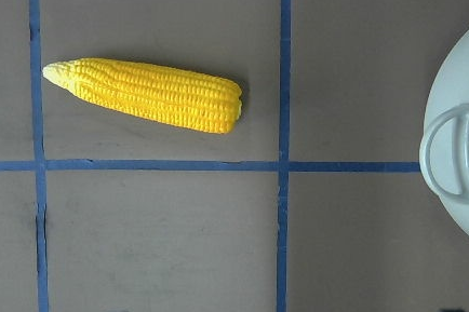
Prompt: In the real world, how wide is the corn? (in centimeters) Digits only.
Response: 4.7

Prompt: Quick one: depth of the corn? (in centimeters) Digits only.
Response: 43.5

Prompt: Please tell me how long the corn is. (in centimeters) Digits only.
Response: 18.4

